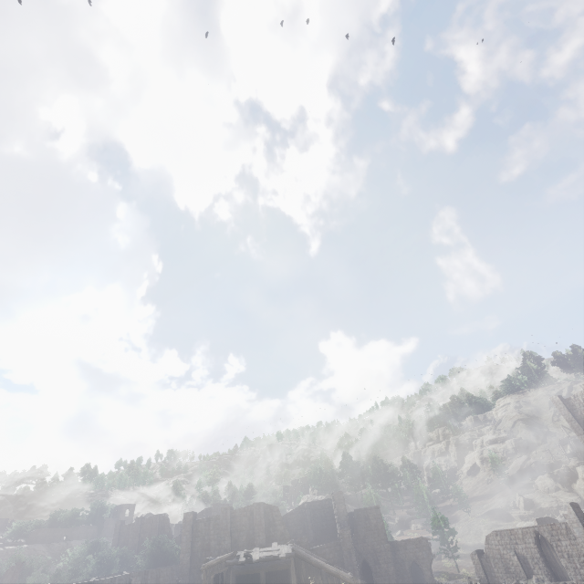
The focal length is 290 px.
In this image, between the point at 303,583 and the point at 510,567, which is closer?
the point at 303,583

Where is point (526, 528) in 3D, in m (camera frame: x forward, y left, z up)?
(32.25, -25.95, -26.15)

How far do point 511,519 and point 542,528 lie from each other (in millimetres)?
44779

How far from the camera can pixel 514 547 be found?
3319 centimetres

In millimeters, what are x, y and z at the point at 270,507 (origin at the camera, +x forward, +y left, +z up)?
(36781, 2701, -27184)

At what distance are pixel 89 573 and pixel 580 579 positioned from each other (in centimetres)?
6451

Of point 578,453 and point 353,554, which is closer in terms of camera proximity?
point 353,554

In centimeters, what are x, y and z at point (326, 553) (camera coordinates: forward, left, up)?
(3319, -389, -2971)

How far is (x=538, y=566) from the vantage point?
30953mm

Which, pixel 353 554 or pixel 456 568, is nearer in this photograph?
pixel 353 554

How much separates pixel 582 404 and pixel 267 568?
51.4 m

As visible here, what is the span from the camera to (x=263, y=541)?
113ft

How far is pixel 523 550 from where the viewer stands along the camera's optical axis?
32312mm

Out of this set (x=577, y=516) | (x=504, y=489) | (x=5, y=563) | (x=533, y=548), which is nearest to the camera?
(x=577, y=516)

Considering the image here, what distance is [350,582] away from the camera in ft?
77.0

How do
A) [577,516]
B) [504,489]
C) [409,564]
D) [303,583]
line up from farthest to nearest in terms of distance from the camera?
[504,489] > [409,564] > [577,516] > [303,583]

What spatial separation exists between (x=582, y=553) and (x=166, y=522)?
62340 mm

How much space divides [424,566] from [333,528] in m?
13.9

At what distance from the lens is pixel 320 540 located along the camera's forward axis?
135 ft

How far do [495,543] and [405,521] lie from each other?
54.9 metres

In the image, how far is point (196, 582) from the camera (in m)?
33.5

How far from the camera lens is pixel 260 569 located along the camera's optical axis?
73.0 feet

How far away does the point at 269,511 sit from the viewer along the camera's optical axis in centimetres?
3656
